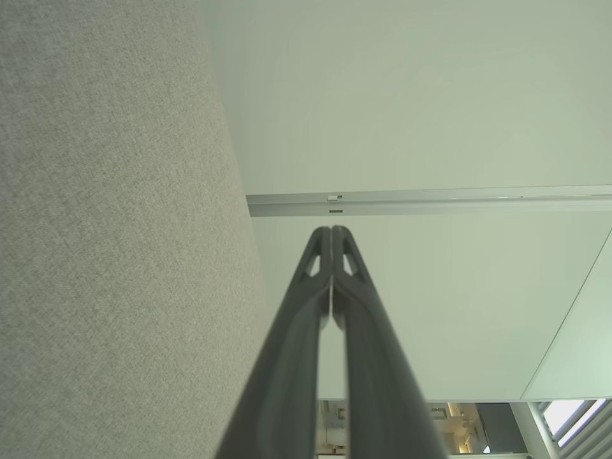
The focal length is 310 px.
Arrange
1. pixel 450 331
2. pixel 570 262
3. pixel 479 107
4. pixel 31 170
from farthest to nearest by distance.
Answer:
1. pixel 450 331
2. pixel 570 262
3. pixel 479 107
4. pixel 31 170

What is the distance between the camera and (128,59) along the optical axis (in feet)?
0.701

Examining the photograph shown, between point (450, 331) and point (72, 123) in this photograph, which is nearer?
point (72, 123)

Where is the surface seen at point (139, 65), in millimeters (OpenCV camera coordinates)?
(-121, -121, 227)

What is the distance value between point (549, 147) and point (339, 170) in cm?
45.4

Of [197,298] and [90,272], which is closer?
[90,272]

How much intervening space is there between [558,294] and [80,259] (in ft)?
3.542

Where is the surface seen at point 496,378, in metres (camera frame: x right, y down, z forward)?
(0.672, 0.523, 1.057)

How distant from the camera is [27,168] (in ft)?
0.485

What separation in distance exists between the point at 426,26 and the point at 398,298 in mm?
674

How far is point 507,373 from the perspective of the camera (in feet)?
3.401

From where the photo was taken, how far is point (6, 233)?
0.139 meters

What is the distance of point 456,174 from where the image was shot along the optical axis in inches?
26.79

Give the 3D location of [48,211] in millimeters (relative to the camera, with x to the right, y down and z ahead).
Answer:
(-129, -9, 159)

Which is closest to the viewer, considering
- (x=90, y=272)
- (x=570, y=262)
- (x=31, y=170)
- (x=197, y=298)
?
(x=31, y=170)

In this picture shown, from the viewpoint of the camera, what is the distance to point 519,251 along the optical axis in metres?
0.768

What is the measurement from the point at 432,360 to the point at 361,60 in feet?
3.084

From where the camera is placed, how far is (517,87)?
0.572 metres

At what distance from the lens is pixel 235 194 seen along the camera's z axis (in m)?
0.428

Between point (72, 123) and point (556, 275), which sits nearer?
point (72, 123)

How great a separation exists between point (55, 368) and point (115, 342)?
0.132 ft

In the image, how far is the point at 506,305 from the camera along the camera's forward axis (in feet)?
2.849

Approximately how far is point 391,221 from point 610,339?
2.728ft
